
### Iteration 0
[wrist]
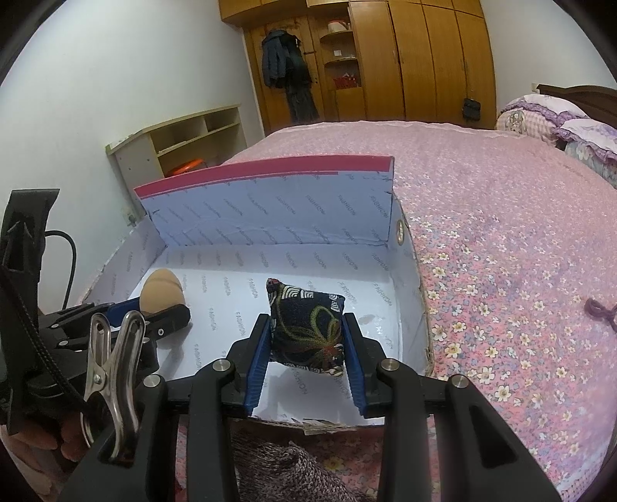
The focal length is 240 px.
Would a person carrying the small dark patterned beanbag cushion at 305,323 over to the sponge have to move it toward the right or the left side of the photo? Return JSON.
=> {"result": "left"}
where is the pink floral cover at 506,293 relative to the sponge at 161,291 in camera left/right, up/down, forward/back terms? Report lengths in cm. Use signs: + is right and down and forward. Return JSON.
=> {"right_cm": 28.9, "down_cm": 0.4, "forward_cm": -1.1}
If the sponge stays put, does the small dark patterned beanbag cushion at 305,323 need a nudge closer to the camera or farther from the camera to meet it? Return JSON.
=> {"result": "farther"}

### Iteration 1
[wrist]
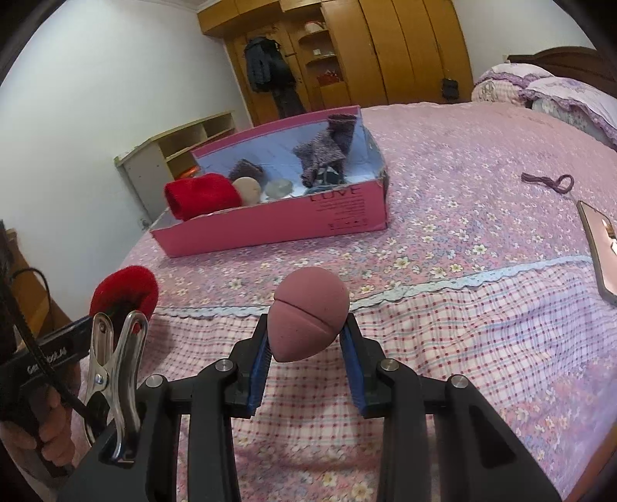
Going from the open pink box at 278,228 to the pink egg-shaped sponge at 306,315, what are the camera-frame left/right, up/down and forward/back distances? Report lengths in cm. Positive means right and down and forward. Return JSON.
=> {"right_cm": 2.8, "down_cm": 5.3, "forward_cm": -12.2}
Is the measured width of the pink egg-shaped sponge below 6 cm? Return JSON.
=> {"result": true}
